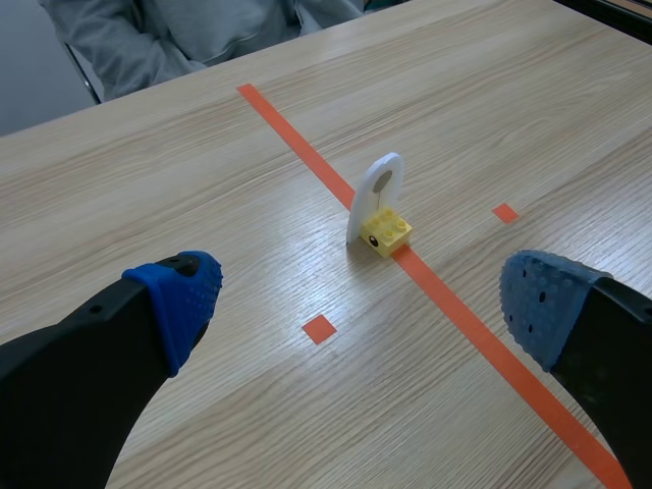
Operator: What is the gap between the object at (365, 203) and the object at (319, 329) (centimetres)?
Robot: 7.3 cm
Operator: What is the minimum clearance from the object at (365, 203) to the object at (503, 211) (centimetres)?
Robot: 10.0 cm
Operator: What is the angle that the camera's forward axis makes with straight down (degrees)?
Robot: 35°
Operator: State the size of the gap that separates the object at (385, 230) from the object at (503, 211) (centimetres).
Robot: 9.6 cm
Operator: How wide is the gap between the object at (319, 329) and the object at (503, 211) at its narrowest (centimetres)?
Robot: 19.7 cm
